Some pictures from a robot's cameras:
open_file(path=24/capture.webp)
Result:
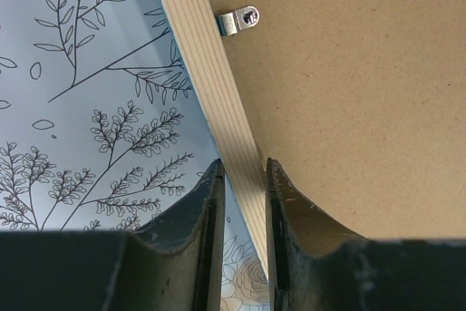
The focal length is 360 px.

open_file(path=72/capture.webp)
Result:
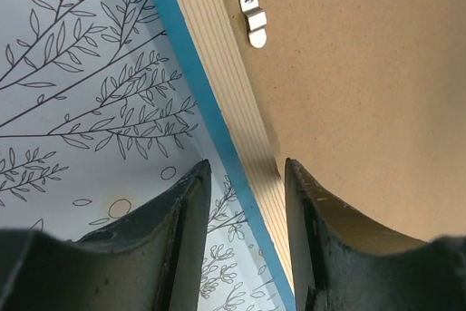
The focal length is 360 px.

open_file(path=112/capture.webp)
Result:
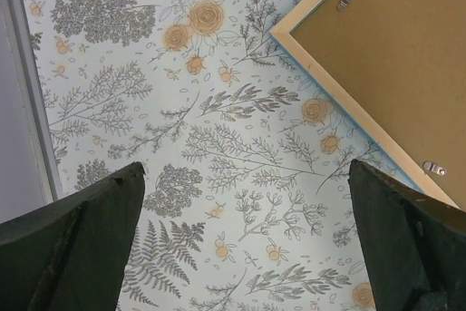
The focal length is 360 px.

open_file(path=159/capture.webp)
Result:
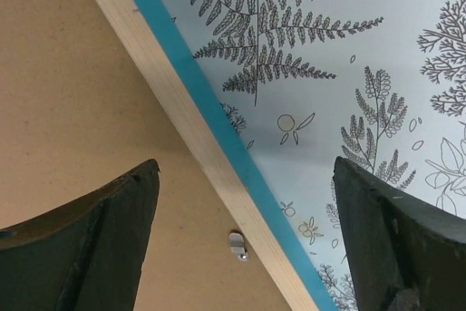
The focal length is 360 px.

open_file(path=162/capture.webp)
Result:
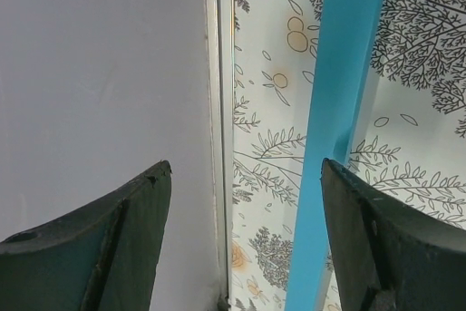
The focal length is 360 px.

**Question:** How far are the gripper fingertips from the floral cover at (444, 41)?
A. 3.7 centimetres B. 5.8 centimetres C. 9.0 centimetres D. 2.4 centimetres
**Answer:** C.

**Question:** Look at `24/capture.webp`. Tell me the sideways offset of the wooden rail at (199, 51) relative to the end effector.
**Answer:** left: 1.5 centimetres

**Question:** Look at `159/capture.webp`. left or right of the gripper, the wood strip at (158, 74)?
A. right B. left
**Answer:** B.

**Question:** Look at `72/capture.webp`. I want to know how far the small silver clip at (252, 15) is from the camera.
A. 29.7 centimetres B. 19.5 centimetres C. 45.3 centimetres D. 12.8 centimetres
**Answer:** D.

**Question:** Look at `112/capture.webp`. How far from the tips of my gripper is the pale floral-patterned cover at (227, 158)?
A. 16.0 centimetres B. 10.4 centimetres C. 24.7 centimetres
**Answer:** C.

